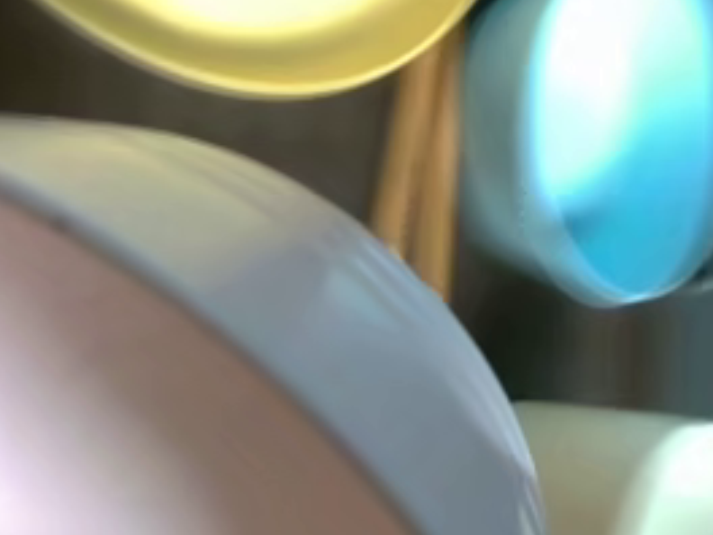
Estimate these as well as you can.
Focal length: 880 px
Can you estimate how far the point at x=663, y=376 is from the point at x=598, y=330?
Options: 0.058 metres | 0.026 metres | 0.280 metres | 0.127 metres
0.058 metres
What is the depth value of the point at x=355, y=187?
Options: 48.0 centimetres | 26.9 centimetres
26.9 centimetres
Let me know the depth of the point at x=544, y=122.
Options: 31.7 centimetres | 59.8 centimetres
31.7 centimetres
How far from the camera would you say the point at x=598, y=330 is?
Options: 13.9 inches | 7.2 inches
13.9 inches
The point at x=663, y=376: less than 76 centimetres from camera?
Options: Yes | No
Yes
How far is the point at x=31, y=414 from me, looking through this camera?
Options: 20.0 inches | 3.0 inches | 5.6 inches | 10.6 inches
5.6 inches
